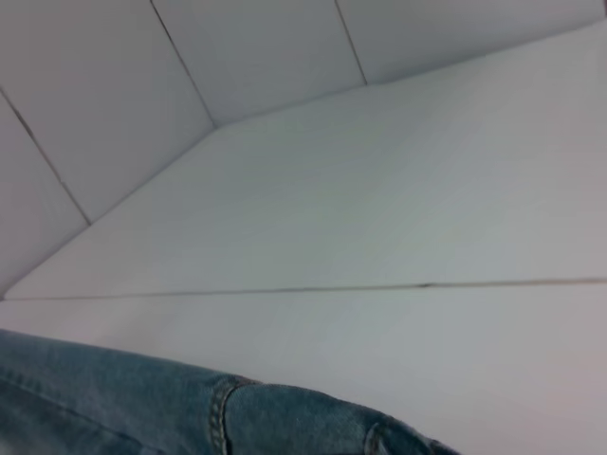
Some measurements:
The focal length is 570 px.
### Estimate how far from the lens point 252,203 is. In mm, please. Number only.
782

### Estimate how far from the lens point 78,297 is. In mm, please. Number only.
750

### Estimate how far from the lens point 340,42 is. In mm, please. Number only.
1011

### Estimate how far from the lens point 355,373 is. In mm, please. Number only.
384

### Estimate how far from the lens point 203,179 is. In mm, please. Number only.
1003

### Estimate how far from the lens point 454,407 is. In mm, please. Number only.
324

